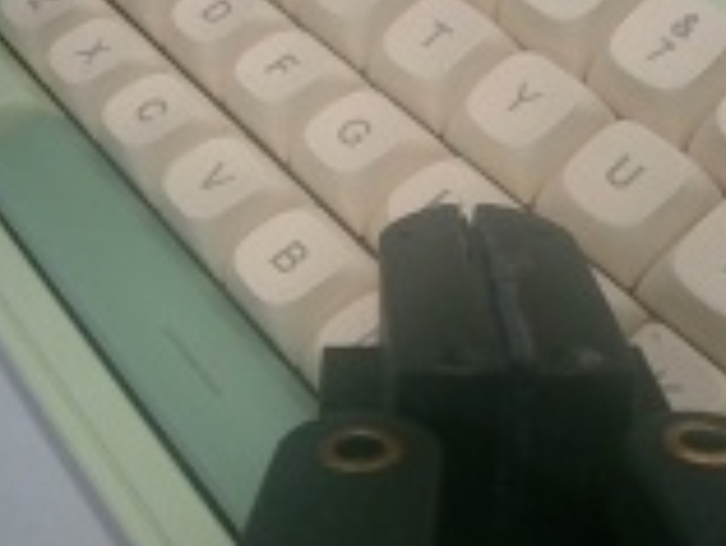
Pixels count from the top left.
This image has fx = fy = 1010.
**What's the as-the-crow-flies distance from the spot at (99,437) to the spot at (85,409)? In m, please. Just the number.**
0.005

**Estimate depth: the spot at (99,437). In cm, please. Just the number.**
13.5

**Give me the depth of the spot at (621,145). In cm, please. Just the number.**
12.9

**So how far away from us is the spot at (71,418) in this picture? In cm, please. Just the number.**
13.9

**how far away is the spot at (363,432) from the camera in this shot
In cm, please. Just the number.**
7.4

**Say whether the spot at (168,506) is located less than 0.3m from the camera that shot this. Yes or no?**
yes

